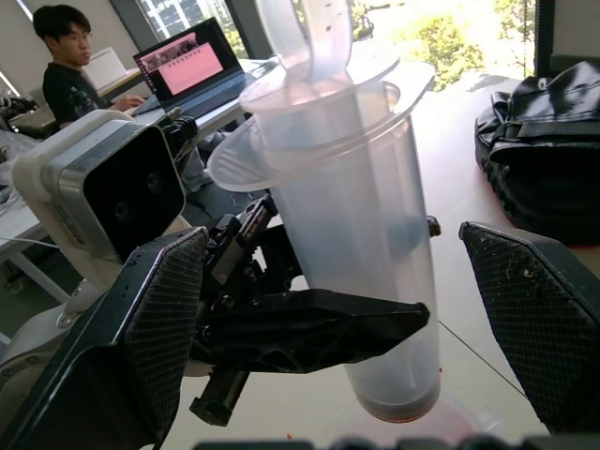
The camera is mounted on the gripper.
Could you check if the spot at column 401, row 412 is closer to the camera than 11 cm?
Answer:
no
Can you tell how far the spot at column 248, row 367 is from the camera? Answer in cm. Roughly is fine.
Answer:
13 cm
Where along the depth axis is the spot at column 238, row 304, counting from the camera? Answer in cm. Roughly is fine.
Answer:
16 cm
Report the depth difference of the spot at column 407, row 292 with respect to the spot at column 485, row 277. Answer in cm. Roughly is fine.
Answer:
4 cm
